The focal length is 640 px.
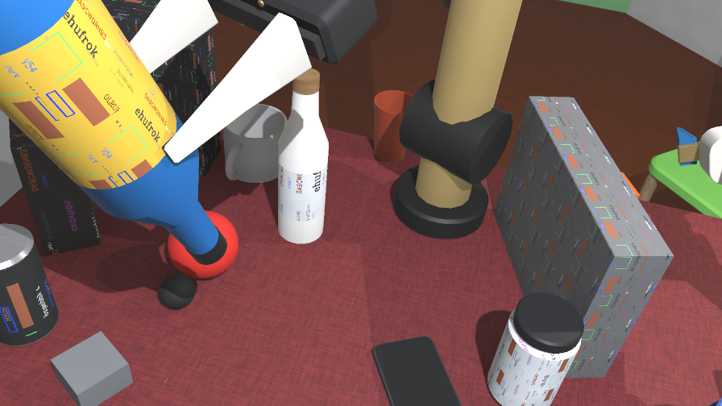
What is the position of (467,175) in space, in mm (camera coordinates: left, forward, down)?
(-130, 782, -34)

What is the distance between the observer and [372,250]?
83.5 centimetres

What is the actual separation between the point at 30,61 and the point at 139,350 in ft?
1.497

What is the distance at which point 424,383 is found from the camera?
0.678 m

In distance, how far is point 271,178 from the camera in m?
0.921

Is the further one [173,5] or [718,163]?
[718,163]

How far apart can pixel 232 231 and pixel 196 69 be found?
0.215 m

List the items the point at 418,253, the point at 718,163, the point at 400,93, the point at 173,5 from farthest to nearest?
the point at 400,93, the point at 418,253, the point at 718,163, the point at 173,5

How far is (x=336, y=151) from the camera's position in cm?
99.0

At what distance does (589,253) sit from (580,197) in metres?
0.058

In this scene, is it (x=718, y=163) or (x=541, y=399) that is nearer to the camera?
(x=541, y=399)

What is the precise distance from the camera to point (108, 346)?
650mm

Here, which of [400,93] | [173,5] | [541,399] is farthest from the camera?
[400,93]

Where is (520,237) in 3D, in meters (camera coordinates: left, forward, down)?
(-0.201, 0.810, 0.043)

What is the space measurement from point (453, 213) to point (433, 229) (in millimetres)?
34

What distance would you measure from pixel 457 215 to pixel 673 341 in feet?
0.977

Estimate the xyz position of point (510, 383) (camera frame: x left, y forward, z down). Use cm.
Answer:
(-15.0, 64.4, 18.1)

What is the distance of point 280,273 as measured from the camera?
79.0cm

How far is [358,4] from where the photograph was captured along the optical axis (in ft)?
1.366

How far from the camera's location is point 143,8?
0.802 m

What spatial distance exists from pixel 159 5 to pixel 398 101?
0.565 m

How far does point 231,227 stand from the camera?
0.756m
